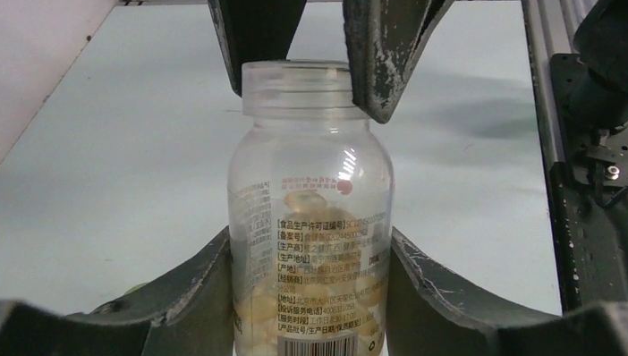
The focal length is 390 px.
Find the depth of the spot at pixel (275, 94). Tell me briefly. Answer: Roughly 9.8 centimetres.
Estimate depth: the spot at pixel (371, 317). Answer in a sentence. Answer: It's roughly 10.9 centimetres from the lens.
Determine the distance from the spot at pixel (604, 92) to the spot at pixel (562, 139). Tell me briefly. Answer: Estimated: 6.3 centimetres.
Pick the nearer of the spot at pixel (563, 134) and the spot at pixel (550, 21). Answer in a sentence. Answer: That's the spot at pixel (563, 134).
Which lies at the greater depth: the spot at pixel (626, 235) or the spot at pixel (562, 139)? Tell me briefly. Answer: Looks like the spot at pixel (562, 139).
